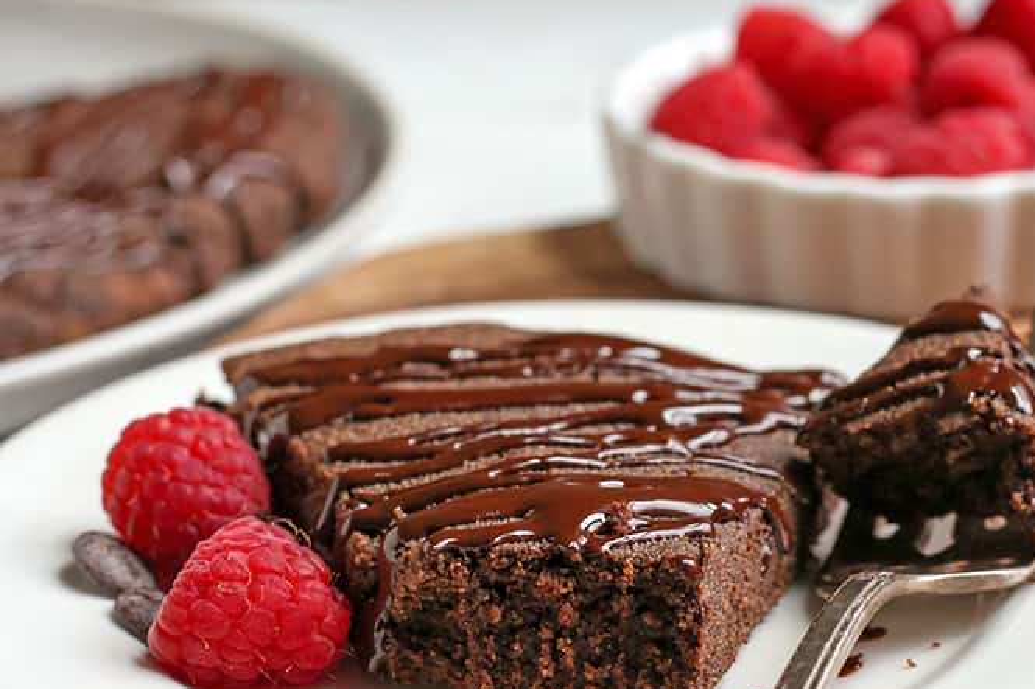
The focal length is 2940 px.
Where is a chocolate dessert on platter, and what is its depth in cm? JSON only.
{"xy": [537, 506], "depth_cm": 34.0}
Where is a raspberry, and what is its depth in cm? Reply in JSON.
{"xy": [251, 612], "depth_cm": 33.2}
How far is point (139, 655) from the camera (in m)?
0.340
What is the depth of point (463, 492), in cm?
34.7
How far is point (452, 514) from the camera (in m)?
0.341
